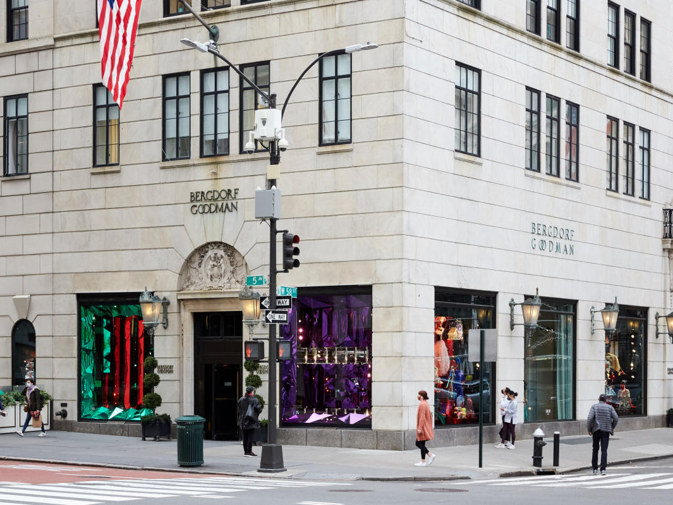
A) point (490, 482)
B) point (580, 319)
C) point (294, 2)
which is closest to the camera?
point (490, 482)

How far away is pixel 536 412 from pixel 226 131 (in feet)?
40.3

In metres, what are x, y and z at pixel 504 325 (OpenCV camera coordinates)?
(4.71, 2.04, 32.50)

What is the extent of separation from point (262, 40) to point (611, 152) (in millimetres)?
13465

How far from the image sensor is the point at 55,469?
24423 millimetres

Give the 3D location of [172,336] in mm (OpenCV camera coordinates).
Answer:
(-4461, 2291, 31506)

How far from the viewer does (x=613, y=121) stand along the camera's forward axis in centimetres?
3819

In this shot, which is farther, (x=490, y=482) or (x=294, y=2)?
(x=294, y=2)

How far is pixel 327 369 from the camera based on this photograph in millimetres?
29828

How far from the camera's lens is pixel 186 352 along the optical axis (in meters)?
31.4

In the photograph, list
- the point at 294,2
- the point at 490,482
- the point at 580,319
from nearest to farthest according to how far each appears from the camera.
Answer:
the point at 490,482 → the point at 294,2 → the point at 580,319

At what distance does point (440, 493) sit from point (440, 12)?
46.5 ft

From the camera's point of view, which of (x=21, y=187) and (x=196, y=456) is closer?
(x=196, y=456)

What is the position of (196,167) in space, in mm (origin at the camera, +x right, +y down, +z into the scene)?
(-3820, -2306, 31483)

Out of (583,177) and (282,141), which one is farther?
(583,177)

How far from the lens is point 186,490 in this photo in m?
20.0

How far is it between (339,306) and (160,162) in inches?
265

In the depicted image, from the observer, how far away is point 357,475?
23570 millimetres

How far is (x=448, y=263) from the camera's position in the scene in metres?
30.2

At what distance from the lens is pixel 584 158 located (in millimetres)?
36295

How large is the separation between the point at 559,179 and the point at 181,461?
1574 cm

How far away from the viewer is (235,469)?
80.7ft

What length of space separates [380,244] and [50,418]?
38.1ft
